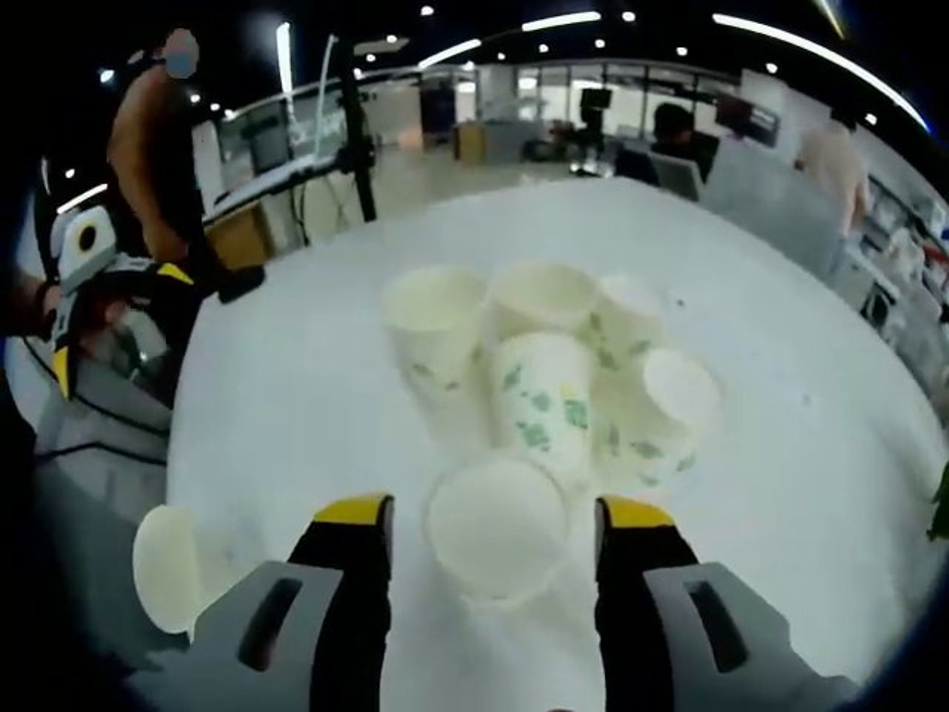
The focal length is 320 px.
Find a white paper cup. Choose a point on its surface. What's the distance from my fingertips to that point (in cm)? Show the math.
Where the fingertips would meet: pixel (517, 489), depth ≈ 12.8 cm
White paper cup: pixel (541, 295), depth ≈ 20.3 cm
Forward = object depth - fingertip depth = 20.3 - 12.8 = 7.5 cm
Right of the fingertips ≈ 2.2 cm
Down from the fingertips ≈ -9.8 cm
Total distance = sqrt(forward^2 + right^2 + down^2) = sqrt(7.5^2 + 2.2^2 + (-9.8)^2) = 12.5 cm
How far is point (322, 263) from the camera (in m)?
0.432
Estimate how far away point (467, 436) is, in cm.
21.7
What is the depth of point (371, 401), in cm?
24.1
